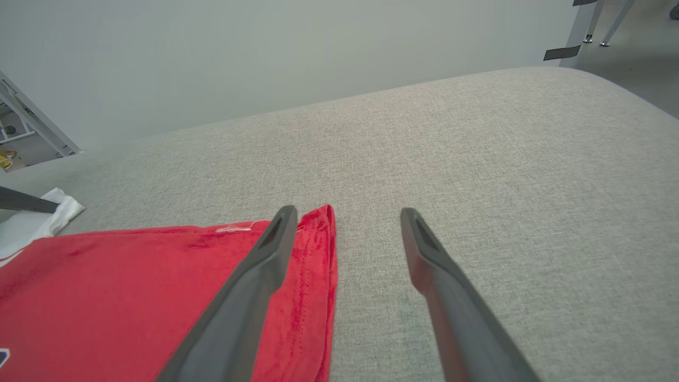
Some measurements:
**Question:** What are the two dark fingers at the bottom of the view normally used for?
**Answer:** They are used to grip and pick up objects.

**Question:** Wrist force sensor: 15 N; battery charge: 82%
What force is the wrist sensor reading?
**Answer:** 15 N

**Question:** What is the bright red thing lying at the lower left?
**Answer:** A piece of red fabric

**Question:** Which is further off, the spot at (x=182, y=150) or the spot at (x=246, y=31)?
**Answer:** the spot at (x=246, y=31)

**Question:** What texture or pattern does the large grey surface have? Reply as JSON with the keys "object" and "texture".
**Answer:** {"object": "large grey surface", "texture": "fine speckled"}

